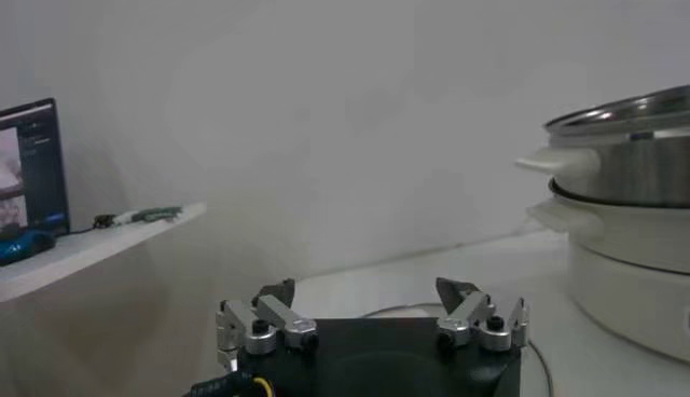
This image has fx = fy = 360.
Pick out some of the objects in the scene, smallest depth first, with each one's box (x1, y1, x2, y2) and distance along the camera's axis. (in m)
- white electric steamer pot: [516, 86, 690, 361], 0.299 m
- white shelf: [292, 232, 690, 397], 0.345 m
- white shelf: [0, 203, 206, 302], 0.386 m
- blue computer mouse: [0, 223, 55, 266], 0.430 m
- laptop: [0, 98, 70, 235], 0.640 m

